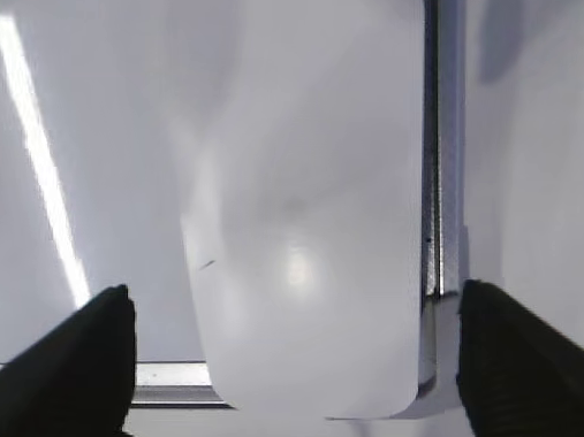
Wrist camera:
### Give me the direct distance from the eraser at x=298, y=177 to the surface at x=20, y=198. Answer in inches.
4.0 inches

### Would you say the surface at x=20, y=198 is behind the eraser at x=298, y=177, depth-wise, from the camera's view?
Yes

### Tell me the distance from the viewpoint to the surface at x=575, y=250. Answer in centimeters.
17.5 centimeters

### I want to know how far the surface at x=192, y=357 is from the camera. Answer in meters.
0.202 meters

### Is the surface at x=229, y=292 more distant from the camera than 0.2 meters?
No

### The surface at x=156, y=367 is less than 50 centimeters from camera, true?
Yes

